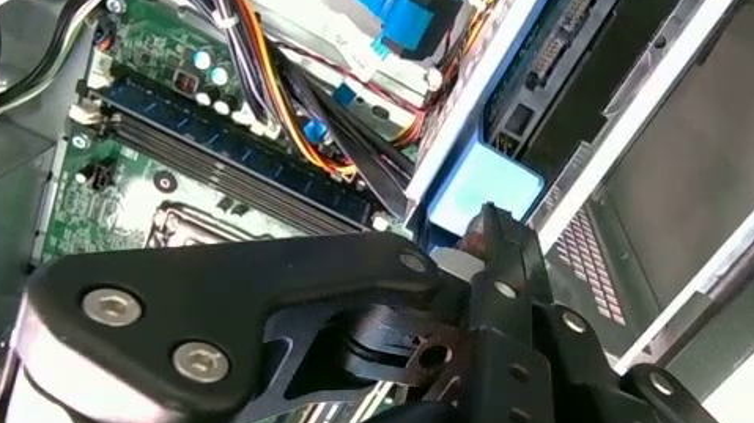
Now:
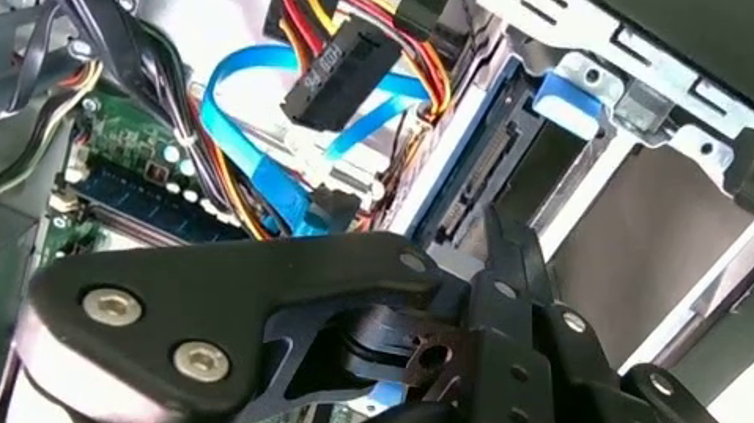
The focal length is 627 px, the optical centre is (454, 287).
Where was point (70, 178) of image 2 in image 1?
[93, 84]
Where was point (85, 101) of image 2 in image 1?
[110, 1]
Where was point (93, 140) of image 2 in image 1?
[117, 47]
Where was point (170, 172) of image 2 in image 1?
[200, 82]
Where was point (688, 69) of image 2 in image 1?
out of view
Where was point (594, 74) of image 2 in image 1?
out of view
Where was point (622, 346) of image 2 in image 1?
[706, 243]
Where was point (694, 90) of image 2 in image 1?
out of view
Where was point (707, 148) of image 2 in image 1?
out of view
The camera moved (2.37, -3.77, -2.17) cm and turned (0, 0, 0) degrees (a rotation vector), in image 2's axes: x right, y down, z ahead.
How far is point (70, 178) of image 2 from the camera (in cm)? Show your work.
In image 1: (93, 84)
Lens distortion: small
Corrected for the turn = (93, 84) rotated by (0, 0, 0) degrees = (93, 84)
Parallax in y = 84 − 178 = -94 px
Pixels from centre = 84 − 287 = -203 px
Depth = (focal length × move down − pixels from centre × move ahead) ÷ parallax = (627 × (-3.77) − (-203) × (-2.17)) ÷ (-94) = (-2363.79 − 440.51) ÷ (-94) = -2804.3 ÷ (-94) = 29.8 cm
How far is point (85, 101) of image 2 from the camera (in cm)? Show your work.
In image 1: (110, 1)
Lens distortion: small
Corrected for the turn = (110, 1) rotated by (0, 0, 0) degrees = (110, 1)
Parallax in y = 1 − 101 = -100 px
Pixels from centre = 1 − 287 = -286 px
Depth = (focal length × move down − pixels from centre × move ahead) ÷ parallax = (627 × (-3.77) − (-286) × (-2.17)) ÷ (-100) = (-2363.79 − 620.62) ÷ (-100) = -2984.41 ÷ (-100) = 29.8 cm
